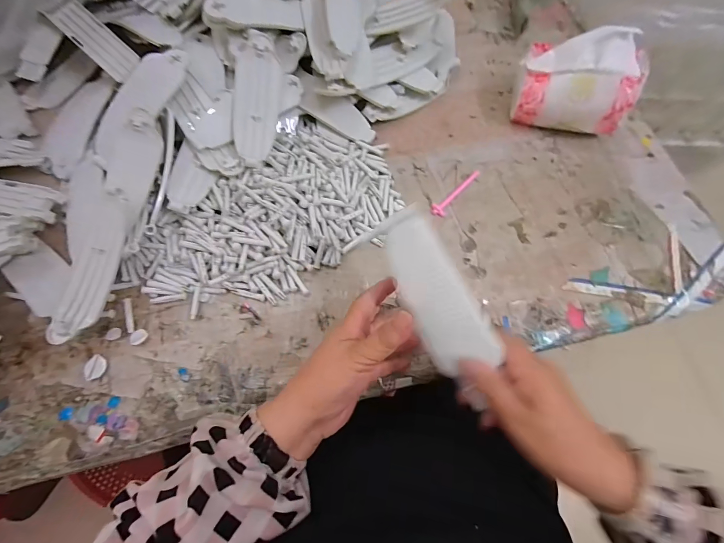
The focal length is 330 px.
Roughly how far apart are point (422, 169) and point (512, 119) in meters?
0.156

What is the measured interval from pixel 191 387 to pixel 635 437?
1.475 metres

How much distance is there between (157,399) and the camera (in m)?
0.341

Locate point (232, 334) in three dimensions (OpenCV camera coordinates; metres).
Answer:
(-0.142, 0.069, 0.365)

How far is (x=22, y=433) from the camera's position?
33.1 cm

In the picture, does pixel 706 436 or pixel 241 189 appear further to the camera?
pixel 706 436

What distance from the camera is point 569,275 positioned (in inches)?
15.49

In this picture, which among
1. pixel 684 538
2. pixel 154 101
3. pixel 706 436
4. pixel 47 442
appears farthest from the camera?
pixel 706 436

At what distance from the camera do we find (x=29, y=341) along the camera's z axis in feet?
1.190

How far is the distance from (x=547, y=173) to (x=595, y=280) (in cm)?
15.3

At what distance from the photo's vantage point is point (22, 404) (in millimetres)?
345

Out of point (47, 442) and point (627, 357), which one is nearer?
point (47, 442)

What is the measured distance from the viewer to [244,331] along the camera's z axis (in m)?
0.367

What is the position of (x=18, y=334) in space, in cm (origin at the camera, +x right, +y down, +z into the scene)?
(-37.7, 6.9, 36.7)

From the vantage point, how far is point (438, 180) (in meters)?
0.438

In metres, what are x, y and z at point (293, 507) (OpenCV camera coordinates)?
(-0.047, 0.162, 0.229)

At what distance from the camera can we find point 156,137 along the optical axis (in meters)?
0.378

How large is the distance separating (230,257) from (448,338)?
0.244m

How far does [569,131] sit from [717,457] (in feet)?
4.021

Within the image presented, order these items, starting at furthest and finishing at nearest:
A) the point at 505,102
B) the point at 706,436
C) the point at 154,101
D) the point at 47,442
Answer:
1. the point at 706,436
2. the point at 505,102
3. the point at 154,101
4. the point at 47,442

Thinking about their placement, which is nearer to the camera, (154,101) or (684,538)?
(684,538)

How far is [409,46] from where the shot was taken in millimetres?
473

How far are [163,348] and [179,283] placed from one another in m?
0.071
